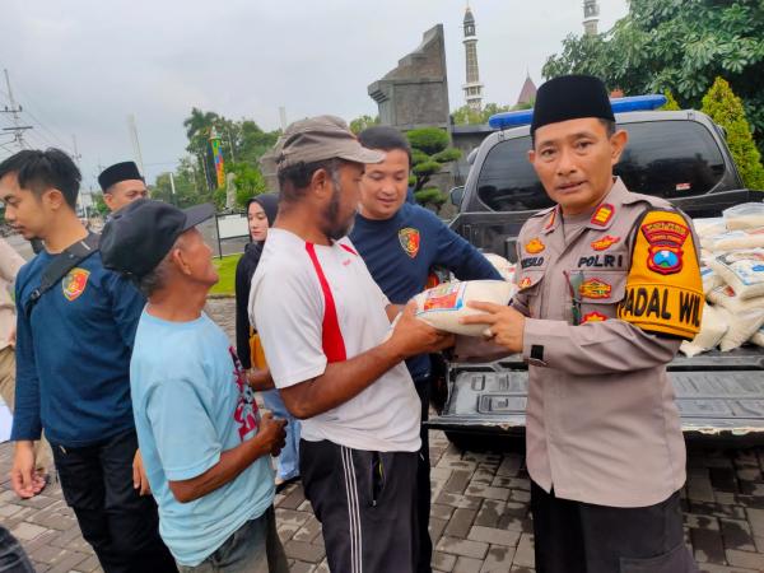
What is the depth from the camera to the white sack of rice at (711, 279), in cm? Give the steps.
Edges: (708, 266), (708, 295)
Physical size parallel to the image plane ≈ 15.5 cm
Apparent size = 295 − 266 = 29 px
Focal length ≈ 520 px
Depth = focal length × physical size ÷ apparent size = 520 × 15.5 ÷ 29 = 277.9 cm
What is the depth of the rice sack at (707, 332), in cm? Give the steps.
Edges: (718, 307), (689, 357)
Physical size parallel to the image plane ≈ 27.0 cm
Apparent size = √((718 − 689)² + (357 − 307)²) = 58 px
Depth = focal length × physical size ÷ apparent size = 520 × 27.0 ÷ 58 = 242.1 cm
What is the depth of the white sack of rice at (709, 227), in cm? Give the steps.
Edges: (694, 229), (725, 225)
Physical size parallel to the image plane ≈ 18.9 cm
Apparent size = √((725 − 694)² + (229 − 225)²) = 31 px
Depth = focal length × physical size ÷ apparent size = 520 × 18.9 ÷ 31 = 317.0 cm
